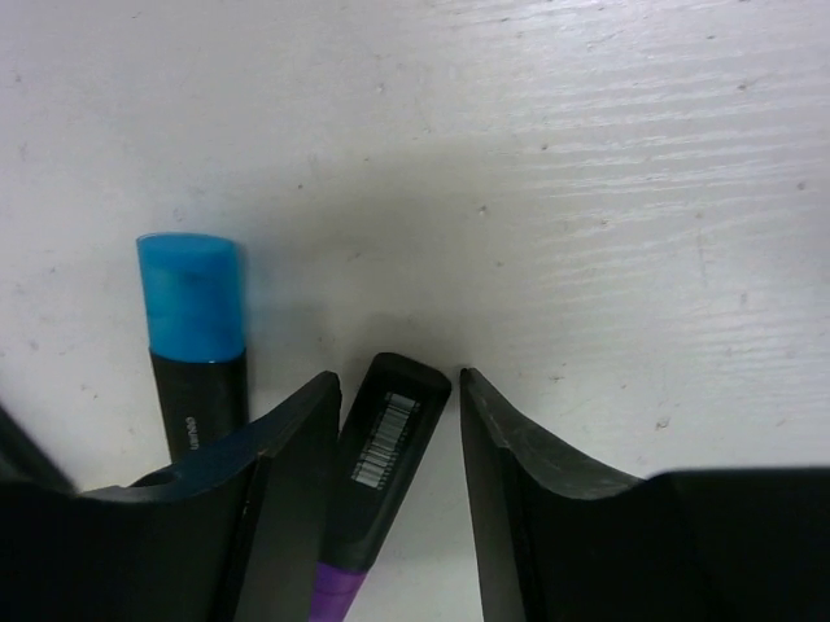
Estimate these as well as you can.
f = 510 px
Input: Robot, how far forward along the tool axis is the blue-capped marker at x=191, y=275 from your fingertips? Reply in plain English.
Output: Ignoring sideways offset, the blue-capped marker at x=191, y=275 is ahead of the fingertips along the gripper's axis by 1.0 cm.
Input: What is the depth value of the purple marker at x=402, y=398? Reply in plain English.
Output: The range from the camera to the purple marker at x=402, y=398 is 14.4 cm.
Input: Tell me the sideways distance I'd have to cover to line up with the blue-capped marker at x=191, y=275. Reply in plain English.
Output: The arm's lateral step to align the jaws with the blue-capped marker at x=191, y=275 is 5.2 cm left.
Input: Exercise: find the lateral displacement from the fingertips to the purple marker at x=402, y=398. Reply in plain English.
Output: With respect to the gripper tips, the lateral displacement of the purple marker at x=402, y=398 is 0.1 cm right.
